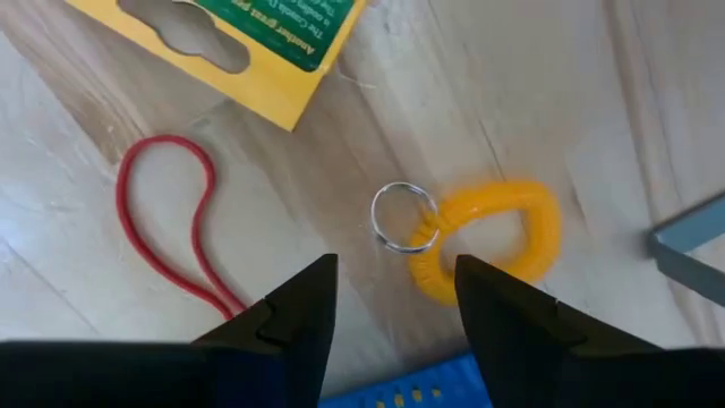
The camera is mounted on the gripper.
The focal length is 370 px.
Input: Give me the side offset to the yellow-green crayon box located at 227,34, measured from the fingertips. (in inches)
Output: 1.8 inches left
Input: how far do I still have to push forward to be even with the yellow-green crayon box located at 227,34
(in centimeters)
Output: roughly 0.8 centimeters
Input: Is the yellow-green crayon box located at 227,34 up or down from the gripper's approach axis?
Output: up
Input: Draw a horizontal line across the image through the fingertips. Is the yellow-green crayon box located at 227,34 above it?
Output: yes
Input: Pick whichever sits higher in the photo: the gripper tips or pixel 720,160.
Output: pixel 720,160
